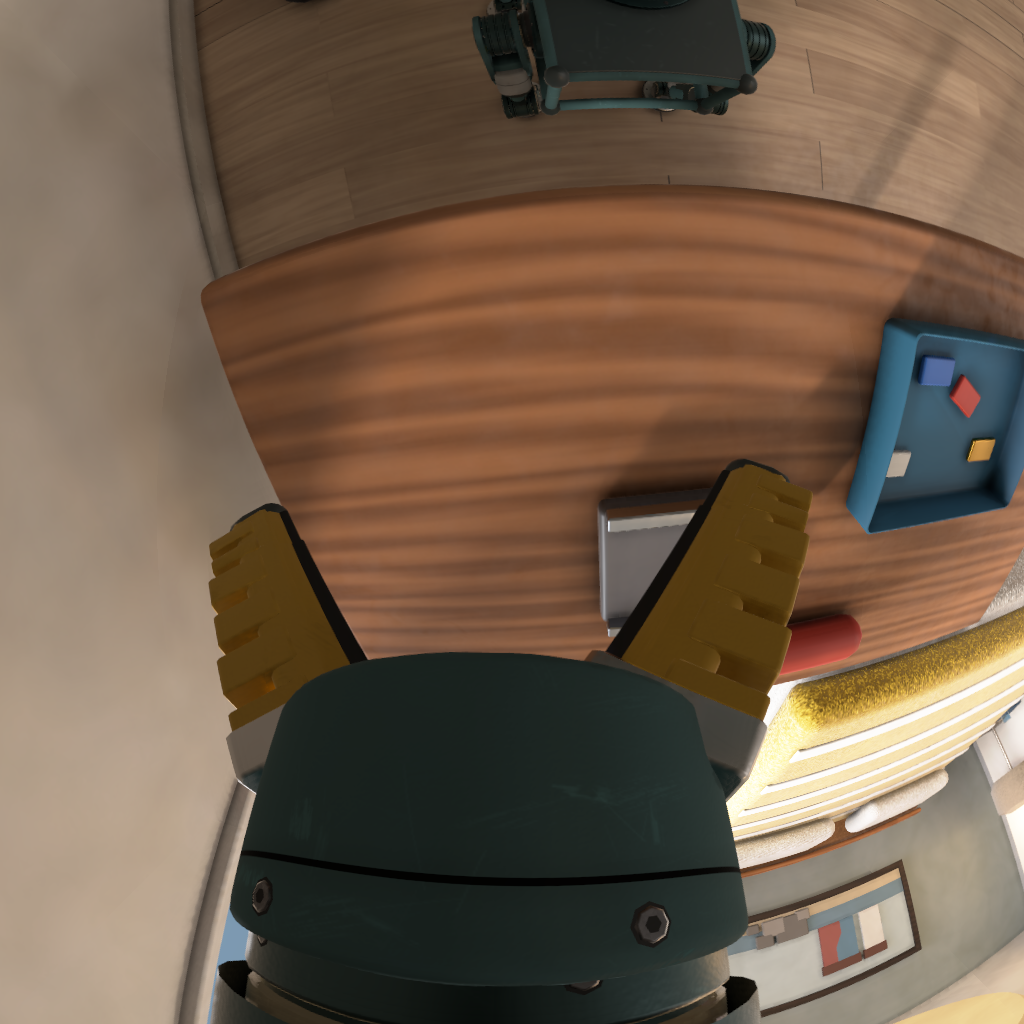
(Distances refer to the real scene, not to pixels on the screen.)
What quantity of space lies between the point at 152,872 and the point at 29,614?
53.5 cm

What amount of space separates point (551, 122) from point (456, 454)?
2.992 feet

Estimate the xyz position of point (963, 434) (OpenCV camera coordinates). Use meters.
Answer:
(0.540, -0.093, 0.342)

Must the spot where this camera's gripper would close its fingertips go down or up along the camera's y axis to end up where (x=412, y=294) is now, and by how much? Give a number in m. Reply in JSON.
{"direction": "up", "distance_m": 0.171}

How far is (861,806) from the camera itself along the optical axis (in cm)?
172.3

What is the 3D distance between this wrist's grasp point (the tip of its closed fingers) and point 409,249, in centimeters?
27.5

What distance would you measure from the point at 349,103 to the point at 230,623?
1.216 m

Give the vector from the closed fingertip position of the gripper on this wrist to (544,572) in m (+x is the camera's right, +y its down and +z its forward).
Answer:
(0.037, 0.060, 0.361)

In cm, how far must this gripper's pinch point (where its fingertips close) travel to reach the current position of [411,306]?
26.9

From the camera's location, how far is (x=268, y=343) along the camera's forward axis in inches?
13.12

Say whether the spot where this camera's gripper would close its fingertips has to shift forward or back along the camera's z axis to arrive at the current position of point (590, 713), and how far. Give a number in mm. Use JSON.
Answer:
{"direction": "back", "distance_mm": 77}

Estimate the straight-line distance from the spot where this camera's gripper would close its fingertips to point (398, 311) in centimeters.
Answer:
27.2

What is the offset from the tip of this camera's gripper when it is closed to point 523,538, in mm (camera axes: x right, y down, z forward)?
(14, 22, 333)

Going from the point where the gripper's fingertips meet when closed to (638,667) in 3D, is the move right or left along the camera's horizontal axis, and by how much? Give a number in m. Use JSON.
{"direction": "right", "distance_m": 0.020}

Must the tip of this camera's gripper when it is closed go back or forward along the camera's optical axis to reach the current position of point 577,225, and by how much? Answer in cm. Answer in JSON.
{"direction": "forward", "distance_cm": 16.1}

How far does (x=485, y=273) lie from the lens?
0.996ft

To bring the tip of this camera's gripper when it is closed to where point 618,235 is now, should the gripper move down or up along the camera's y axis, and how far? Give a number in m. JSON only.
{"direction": "up", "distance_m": 0.206}

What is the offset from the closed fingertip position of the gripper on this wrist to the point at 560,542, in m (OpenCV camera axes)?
(0.052, 0.027, 0.335)

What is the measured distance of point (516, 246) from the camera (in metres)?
0.291

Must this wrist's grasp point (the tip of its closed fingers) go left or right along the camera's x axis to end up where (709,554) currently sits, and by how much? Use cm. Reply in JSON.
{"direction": "right", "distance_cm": 3.9}
